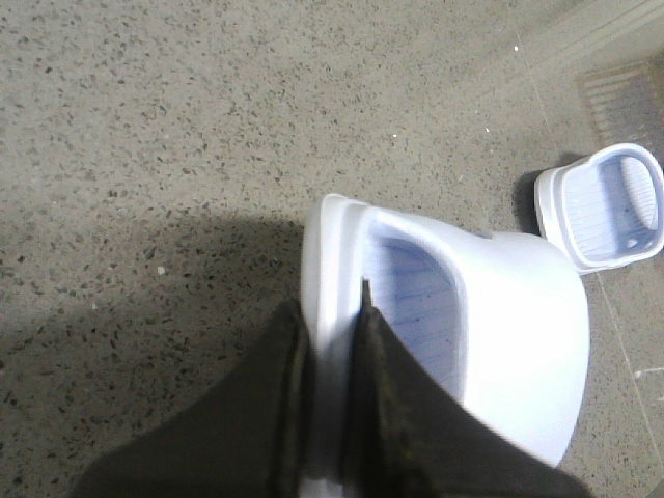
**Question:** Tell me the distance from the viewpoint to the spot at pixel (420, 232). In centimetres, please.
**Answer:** 16.2 cm

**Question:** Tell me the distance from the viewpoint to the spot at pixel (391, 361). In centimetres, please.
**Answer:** 9.2 cm

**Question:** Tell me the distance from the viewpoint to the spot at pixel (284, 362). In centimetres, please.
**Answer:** 9.1 cm

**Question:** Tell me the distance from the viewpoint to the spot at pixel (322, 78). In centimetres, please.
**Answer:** 28.2 cm

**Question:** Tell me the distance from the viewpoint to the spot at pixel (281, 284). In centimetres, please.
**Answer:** 22.4 cm

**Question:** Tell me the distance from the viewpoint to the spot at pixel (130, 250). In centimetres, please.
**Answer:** 18.7 cm

